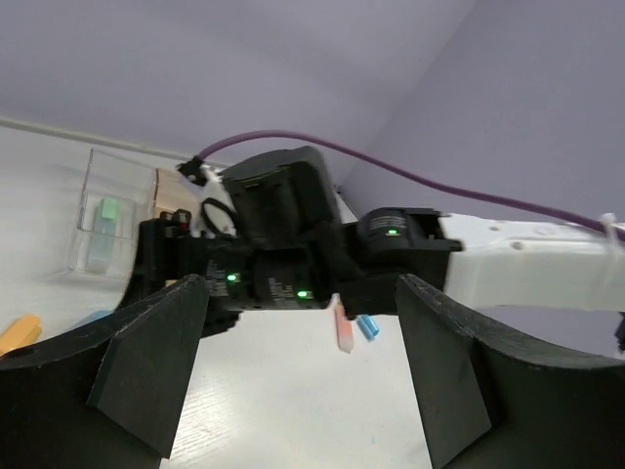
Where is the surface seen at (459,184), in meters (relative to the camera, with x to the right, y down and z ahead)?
(0.323, -0.125, 0.853)

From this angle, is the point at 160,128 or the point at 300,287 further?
the point at 160,128

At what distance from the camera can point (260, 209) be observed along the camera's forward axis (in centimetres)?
25.4

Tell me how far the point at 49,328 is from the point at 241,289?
21.0 centimetres

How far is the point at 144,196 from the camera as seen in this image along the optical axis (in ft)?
1.817

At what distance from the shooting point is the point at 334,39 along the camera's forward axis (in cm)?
71.4

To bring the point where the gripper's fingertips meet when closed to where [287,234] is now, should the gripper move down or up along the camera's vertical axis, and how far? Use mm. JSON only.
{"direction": "up", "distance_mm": 20}

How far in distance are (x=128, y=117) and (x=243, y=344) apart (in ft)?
1.398

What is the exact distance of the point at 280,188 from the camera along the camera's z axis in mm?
246

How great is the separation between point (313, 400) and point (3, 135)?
52.9 centimetres

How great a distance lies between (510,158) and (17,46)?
841 millimetres

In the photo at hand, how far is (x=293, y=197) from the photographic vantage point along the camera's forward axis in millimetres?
252

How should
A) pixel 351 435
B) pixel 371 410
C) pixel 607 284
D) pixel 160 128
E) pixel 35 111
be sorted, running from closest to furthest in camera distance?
pixel 607 284 → pixel 351 435 → pixel 371 410 → pixel 35 111 → pixel 160 128

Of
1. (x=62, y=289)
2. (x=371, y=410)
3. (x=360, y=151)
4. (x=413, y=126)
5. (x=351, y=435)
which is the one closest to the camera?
(x=62, y=289)

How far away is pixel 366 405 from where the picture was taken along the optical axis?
51.5cm

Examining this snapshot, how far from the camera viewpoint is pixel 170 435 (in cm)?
11.3

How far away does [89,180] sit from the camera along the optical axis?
0.526 m

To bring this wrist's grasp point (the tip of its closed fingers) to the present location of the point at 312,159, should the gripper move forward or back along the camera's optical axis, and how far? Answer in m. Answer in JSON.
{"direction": "forward", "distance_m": 0.098}

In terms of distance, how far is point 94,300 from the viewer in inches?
15.82

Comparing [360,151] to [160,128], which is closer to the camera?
[160,128]

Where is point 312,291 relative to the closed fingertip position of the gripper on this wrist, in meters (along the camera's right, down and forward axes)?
(0.004, 0.021, 0.124)

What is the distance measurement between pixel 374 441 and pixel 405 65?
0.763 m

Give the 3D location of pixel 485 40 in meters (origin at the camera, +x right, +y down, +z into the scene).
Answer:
(0.369, -0.431, 0.818)

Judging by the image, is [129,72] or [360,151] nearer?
[129,72]

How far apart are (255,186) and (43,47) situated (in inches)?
18.26

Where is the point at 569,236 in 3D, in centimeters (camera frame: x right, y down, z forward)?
(17.6, -0.2, 26.1)

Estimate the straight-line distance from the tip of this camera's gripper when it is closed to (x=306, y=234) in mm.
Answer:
114
